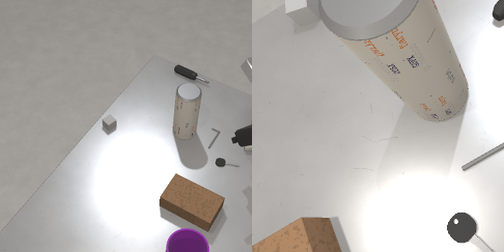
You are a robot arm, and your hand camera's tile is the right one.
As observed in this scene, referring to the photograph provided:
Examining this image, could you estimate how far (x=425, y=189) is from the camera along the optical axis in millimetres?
249

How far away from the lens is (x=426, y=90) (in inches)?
7.91

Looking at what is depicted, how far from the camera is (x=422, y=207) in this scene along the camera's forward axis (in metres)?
0.246

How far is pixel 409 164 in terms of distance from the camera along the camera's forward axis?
0.261m

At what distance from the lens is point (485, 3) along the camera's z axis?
10.71 inches

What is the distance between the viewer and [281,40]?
0.359 m

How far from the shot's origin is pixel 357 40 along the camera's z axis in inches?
5.94

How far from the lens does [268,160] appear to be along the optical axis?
322mm

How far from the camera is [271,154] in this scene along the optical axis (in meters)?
0.323

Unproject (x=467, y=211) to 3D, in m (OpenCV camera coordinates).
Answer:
(0.067, 0.065, 0.230)
